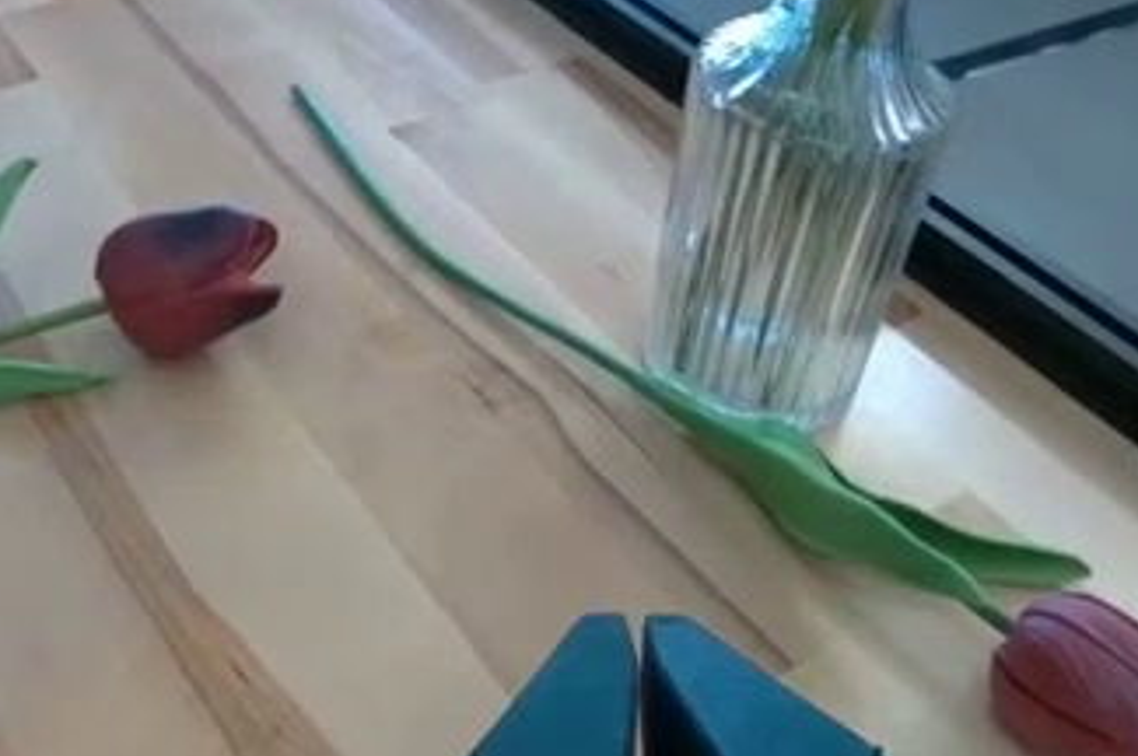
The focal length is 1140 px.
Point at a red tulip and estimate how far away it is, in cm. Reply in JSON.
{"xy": [1104, 705], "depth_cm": 21.6}
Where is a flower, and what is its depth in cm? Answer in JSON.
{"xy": [180, 260], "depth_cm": 27.9}
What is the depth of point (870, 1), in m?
0.229
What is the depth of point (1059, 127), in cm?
208.3
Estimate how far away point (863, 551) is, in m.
0.250
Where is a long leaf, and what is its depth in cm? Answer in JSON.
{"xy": [842, 523], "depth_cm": 25.3}
